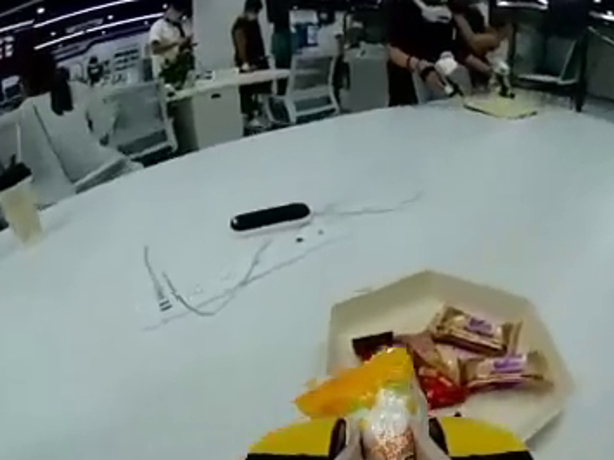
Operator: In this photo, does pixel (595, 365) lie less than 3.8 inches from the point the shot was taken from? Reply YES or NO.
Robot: NO
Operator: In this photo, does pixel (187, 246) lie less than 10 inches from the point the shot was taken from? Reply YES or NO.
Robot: NO
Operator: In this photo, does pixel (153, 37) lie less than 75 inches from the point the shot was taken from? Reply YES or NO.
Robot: NO
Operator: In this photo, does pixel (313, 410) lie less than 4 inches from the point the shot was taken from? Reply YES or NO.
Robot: NO
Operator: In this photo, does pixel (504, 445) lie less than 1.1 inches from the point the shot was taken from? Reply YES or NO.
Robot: NO
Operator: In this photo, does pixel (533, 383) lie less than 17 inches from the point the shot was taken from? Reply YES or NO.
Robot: YES
